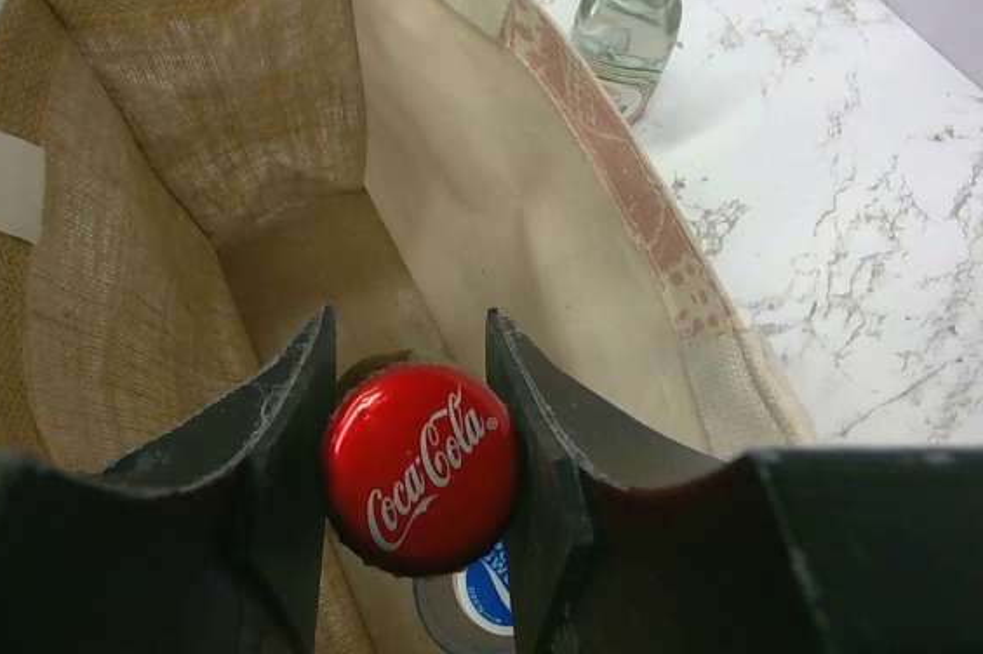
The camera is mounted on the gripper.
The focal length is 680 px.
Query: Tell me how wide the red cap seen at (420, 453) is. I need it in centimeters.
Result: 2.7
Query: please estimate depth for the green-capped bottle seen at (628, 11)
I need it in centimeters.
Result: 40.0
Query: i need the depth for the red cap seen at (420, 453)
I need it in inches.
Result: 3.7
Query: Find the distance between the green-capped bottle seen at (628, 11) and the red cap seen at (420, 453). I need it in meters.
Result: 0.368
